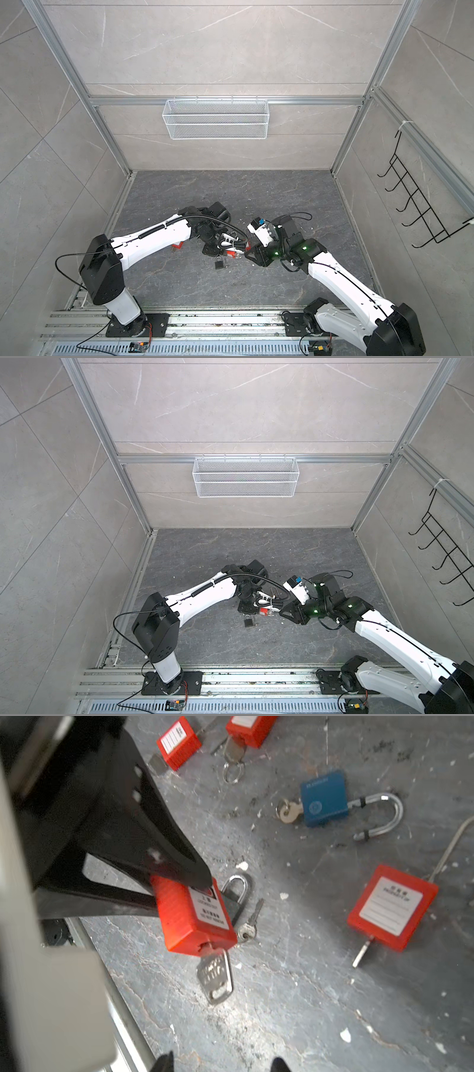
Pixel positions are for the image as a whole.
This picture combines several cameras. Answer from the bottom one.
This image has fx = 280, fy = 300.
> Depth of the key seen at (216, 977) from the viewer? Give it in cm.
26.0
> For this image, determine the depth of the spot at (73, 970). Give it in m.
0.060
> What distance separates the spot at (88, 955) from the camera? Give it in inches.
2.6
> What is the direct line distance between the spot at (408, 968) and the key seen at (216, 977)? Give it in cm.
15.3
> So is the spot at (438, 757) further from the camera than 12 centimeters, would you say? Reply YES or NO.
YES
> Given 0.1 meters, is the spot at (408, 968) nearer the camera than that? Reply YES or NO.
NO
